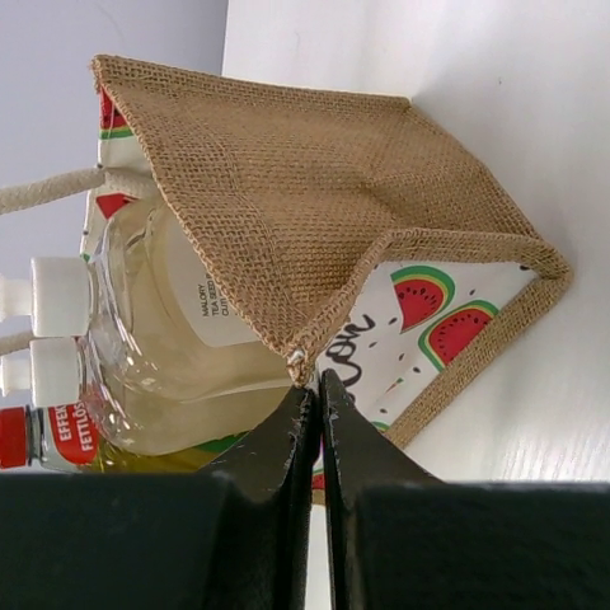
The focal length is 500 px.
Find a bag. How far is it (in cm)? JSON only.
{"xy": [360, 240], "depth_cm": 15.0}
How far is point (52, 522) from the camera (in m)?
0.032
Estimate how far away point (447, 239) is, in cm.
15.6
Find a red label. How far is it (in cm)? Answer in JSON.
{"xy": [74, 435], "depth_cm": 21.8}
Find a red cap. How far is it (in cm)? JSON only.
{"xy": [1, 441], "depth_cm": 20.8}
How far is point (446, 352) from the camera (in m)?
0.208
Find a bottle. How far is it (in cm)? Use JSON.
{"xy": [170, 371], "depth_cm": 19.7}
